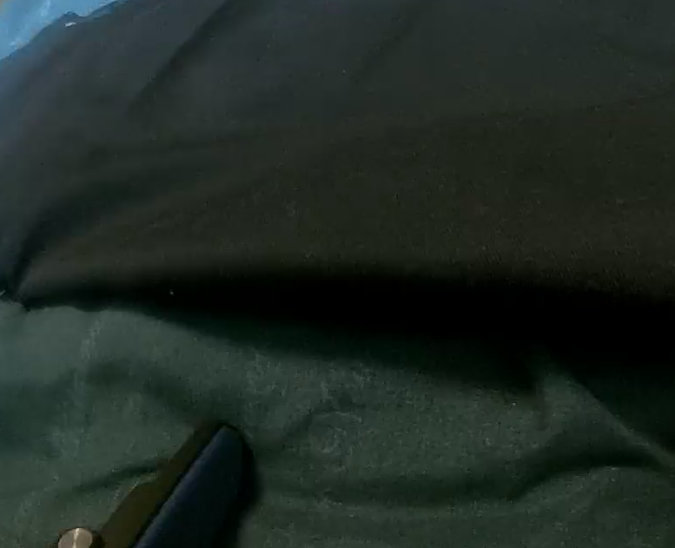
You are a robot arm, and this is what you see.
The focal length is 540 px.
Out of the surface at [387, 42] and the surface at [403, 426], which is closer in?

the surface at [403, 426]

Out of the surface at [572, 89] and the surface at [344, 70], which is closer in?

the surface at [572, 89]

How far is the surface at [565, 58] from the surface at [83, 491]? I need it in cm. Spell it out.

sixteen centimetres

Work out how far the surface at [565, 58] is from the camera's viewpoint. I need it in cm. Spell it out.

thirteen centimetres

